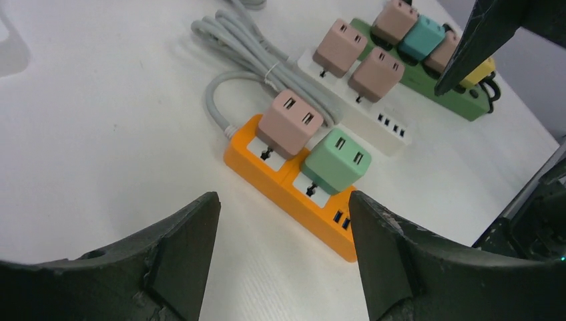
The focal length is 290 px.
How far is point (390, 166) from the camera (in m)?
0.34
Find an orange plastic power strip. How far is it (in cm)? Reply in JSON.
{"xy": [325, 221], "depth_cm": 24.1}
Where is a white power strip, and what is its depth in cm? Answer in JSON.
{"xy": [374, 122], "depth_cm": 32.2}
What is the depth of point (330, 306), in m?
0.24
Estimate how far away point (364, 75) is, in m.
0.31
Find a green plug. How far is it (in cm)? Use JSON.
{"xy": [336, 163], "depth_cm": 22.0}
